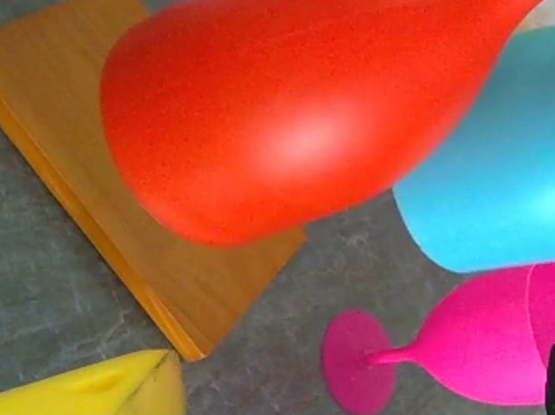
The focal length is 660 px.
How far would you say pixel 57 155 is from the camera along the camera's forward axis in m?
0.362

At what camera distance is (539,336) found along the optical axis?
0.398 meters

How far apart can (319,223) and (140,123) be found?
0.330 m

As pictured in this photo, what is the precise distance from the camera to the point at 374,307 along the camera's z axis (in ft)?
1.696

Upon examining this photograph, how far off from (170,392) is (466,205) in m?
0.136

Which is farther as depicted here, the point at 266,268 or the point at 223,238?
the point at 266,268

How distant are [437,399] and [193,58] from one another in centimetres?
43.8

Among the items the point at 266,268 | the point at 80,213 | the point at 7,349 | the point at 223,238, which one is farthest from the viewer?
the point at 266,268

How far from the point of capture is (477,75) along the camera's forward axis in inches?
6.12

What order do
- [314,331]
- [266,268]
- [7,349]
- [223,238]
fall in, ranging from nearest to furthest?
[223,238] < [7,349] < [266,268] < [314,331]

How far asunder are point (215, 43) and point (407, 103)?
0.053 meters

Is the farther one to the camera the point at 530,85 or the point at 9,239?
the point at 9,239

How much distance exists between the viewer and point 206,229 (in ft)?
0.635

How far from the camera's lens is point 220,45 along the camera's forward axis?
168mm

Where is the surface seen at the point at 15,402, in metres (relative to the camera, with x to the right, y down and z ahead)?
(-0.030, 0.022, 0.082)

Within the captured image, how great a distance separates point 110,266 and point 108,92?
8.02 inches

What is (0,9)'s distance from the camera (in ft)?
1.265

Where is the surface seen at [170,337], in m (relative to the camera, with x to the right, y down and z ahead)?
(-0.059, 0.073, 0.390)

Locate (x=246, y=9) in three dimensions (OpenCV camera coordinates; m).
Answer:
(-0.008, -0.051, 0.166)

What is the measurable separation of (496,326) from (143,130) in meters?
0.254

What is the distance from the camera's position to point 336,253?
1.666 ft

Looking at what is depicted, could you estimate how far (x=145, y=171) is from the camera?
0.187 metres

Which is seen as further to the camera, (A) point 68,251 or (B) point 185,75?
(A) point 68,251
